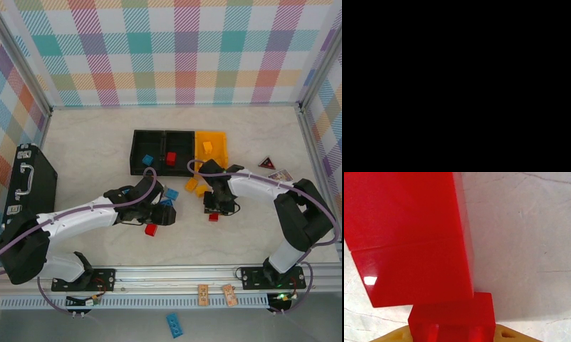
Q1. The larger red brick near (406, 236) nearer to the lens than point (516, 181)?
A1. Yes

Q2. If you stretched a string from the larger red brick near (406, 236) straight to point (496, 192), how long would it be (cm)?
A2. 4.0 centimeters

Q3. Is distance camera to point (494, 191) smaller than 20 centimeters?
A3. Yes

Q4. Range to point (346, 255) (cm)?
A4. 9.2 centimeters

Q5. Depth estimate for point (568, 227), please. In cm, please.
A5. 8.0 centimeters

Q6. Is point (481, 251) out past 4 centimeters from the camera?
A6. Yes

